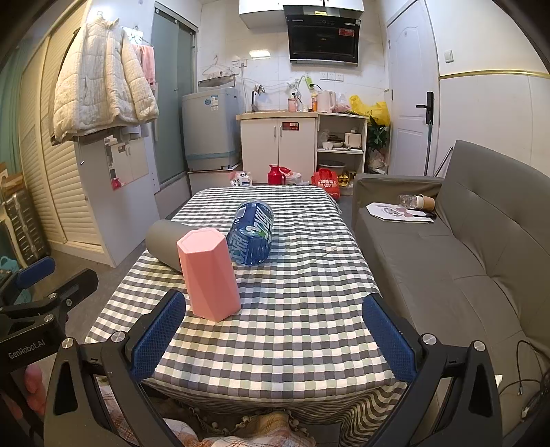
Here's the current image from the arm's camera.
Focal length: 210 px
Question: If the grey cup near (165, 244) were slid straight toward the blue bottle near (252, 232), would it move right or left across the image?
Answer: right

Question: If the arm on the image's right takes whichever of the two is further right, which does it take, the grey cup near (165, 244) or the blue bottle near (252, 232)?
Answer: the blue bottle

